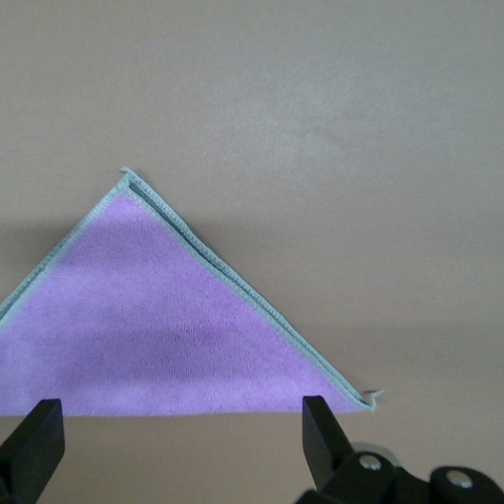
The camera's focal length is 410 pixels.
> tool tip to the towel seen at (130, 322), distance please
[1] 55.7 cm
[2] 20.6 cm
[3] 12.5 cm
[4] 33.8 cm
[3]
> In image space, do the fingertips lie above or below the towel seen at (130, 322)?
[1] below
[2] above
[1]
